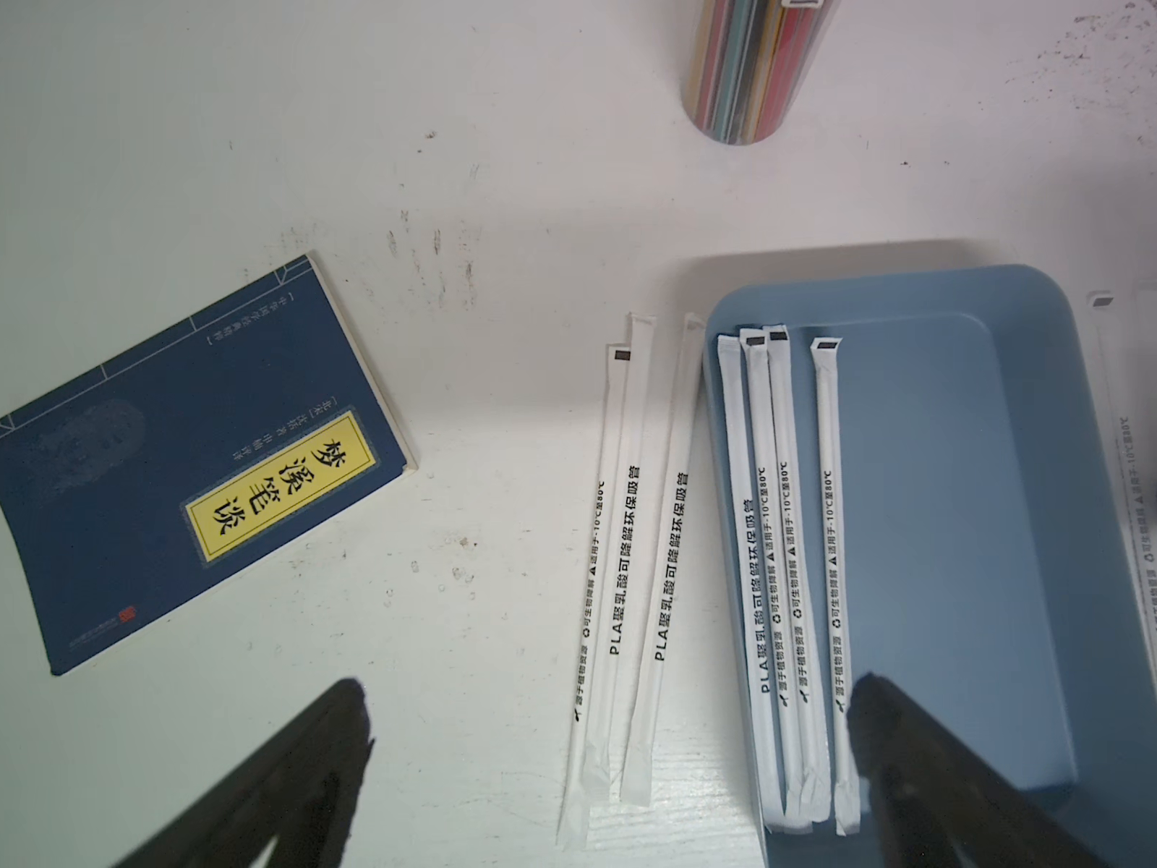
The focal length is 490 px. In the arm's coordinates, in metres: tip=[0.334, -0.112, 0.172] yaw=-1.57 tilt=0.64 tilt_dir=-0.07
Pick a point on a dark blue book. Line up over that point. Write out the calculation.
Dark blue book: at (184, 458)
Going straight down, the gripper lands at: (608, 589)
Error right in the picture ≈ -0.217 m
Error up in the picture ≈ 0.064 m
Picture right, in the arm's axes = (cos(yaw), sin(yaw)) = (cos(-1.57), sin(-1.57)) = (0.001, -1.000)
Picture up, in the arm's axes = (-sin(yaw), cos(yaw)) = (1.000, 0.001)
Move = error right × picture right + error up × picture up = -0.217 × (0.001, -1.000) + 0.064 × (1.000, 0.001) = (0.064, 0.217) m
New position = tip + move = (0.334, -0.112) + (0.064, 0.217) = (0.398, 0.105) m
Length of the move = √(0.064² + 0.217²) = 0.226 m
Lined up already (within 0.02 m)? 0.226 ≥ 0.02, so no
